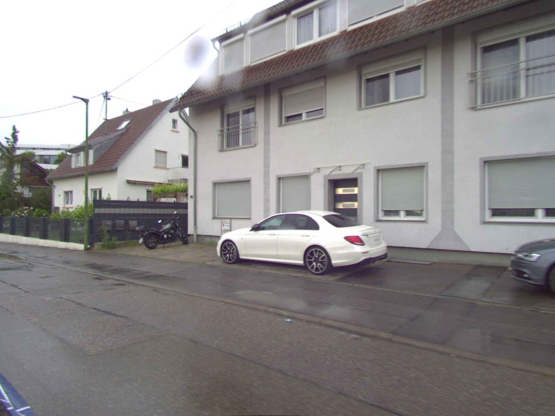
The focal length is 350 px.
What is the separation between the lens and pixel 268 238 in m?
8.90

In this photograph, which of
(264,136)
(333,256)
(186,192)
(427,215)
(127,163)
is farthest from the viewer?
(127,163)

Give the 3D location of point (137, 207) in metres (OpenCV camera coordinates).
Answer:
(-6.44, -0.04, 15.77)

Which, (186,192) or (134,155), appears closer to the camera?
(186,192)

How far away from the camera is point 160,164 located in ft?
78.4

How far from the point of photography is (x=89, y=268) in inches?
555

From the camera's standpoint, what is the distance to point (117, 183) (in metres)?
21.3

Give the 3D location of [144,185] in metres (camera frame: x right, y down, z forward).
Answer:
(-8.88, -1.42, 22.77)

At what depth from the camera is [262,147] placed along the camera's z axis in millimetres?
13134

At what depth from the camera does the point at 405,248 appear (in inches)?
388

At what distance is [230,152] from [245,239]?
5.76m

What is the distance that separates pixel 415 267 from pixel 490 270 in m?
1.77

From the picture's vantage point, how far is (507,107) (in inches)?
328

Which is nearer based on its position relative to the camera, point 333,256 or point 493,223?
point 333,256

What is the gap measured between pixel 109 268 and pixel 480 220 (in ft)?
44.8

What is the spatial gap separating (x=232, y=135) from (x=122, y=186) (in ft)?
35.8

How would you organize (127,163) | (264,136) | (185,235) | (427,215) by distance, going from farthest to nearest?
1. (127,163)
2. (185,235)
3. (264,136)
4. (427,215)

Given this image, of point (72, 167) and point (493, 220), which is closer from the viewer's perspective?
point (493, 220)

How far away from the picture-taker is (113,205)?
14.9 metres

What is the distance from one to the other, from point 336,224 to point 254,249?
2.46 m

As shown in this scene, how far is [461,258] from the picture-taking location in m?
9.02

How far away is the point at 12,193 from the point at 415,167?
4191 centimetres

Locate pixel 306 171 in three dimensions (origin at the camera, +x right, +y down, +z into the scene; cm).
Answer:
(97, -121, 1187)
